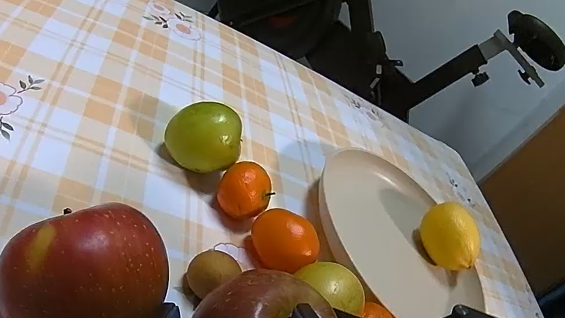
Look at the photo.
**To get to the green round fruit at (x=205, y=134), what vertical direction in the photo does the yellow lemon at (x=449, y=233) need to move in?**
up

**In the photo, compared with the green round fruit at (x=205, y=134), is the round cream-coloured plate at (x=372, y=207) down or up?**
down

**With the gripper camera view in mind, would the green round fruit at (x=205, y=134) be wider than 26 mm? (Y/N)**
Y

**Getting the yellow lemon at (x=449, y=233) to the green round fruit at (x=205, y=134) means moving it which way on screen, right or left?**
left

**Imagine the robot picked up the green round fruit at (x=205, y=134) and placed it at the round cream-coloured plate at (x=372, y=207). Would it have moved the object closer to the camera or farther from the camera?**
farther

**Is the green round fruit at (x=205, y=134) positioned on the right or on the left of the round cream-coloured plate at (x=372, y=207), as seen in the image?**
left

